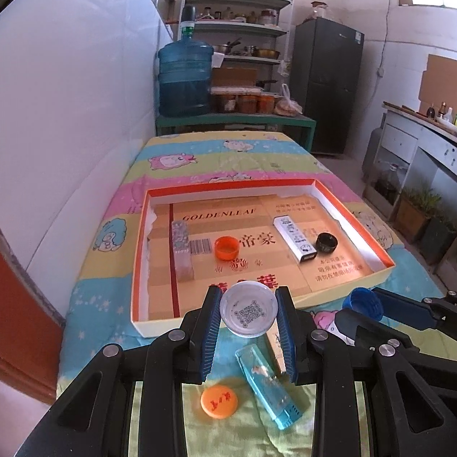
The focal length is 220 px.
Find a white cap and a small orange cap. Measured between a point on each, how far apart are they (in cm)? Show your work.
White cap: at (249, 305), depth ≈ 11.8 cm
Small orange cap: at (219, 402), depth ≈ 13.8 cm
Offset in the image plane ≈ 9.5 cm
Depth offset = 13.8 - 11.8 = 2.0 cm
Straight-line distance = √(offset in the image plane² + depth offset²) = √(9.5² + 2.0²) = 9.7 cm
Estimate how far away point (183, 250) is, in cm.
24.5
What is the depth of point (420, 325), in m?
0.108
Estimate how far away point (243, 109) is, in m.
1.009
